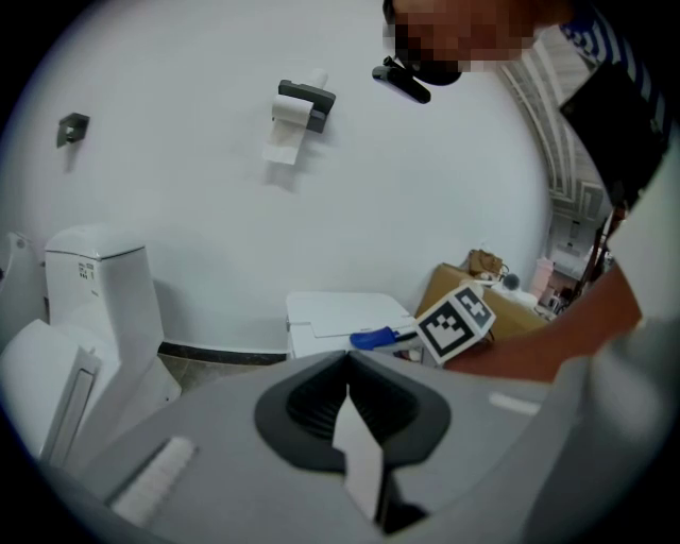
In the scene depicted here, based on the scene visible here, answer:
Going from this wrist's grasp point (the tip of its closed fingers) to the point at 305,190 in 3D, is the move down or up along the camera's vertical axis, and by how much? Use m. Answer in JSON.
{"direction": "up", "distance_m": 0.327}

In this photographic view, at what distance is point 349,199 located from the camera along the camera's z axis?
1.835 feet

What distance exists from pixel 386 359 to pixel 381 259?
63.4 centimetres

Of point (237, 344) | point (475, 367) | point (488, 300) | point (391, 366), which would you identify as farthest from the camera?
point (237, 344)

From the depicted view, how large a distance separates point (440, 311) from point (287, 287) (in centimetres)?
54.5

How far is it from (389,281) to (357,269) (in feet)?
0.629

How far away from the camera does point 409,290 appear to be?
83.0 cm

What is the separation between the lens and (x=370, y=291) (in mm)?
741

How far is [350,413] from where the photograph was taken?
0.196 m

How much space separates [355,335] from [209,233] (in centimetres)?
56.2

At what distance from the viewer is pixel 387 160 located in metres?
0.546

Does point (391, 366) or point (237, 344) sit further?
point (237, 344)

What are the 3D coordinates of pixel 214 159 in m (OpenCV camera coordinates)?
(-0.415, -0.358, 0.367)

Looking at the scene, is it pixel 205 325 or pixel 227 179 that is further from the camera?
pixel 205 325

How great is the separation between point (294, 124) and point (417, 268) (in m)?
0.798

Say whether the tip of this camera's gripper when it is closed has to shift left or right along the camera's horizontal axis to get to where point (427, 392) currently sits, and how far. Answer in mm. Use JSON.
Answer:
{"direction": "right", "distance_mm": 27}

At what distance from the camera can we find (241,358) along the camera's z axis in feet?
2.104

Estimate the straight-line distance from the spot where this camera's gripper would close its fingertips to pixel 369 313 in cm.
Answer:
37.6

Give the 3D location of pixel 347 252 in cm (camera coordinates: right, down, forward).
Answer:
(1.8, -7.5, 63.4)

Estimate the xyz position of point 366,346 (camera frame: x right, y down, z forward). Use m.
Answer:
(0.045, 0.153, 0.302)

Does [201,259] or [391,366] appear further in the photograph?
[201,259]

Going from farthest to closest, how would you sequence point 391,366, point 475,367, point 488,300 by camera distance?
point 488,300
point 475,367
point 391,366

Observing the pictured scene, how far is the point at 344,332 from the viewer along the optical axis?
37.2cm

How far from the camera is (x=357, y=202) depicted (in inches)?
22.56

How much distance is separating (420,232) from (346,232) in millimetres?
376

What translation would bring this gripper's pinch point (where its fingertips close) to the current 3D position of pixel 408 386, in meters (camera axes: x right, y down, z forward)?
(0.021, -0.002, -0.050)

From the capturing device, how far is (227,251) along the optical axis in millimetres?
486
